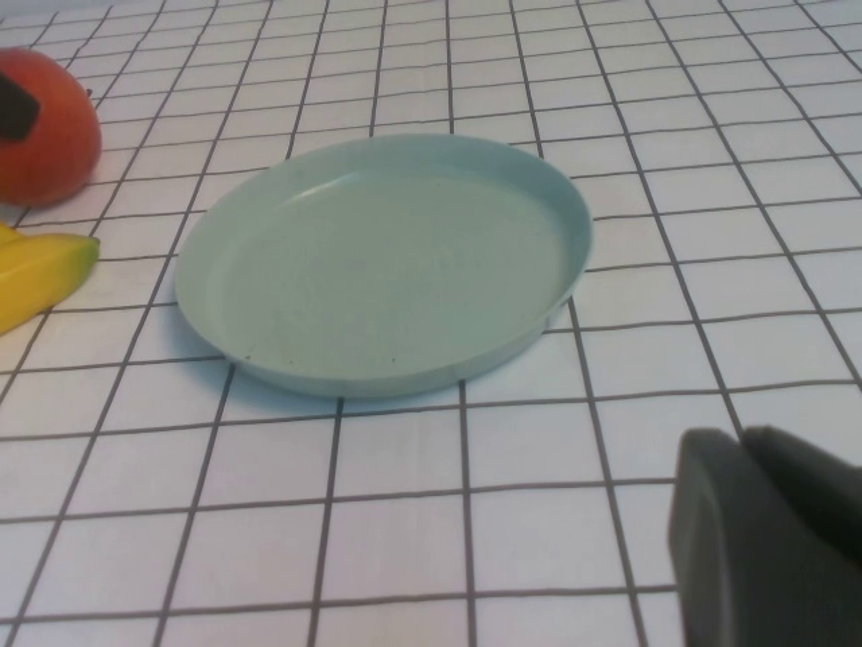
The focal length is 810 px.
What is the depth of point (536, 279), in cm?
36.0
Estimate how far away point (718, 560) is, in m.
0.083
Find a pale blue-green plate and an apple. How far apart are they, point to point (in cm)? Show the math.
Pale blue-green plate: pixel (383, 263), depth: about 38.0 cm
Apple: pixel (47, 128), depth: about 42.8 cm
Offset in the image plane: about 19.2 cm
Depth offset = 42.8 - 38.0 = 4.8 cm
Distance = sqrt(offset in the image plane^2 + depth offset^2) = sqrt(19.2^2 + 4.8^2) = 19.8 cm
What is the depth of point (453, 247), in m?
0.385
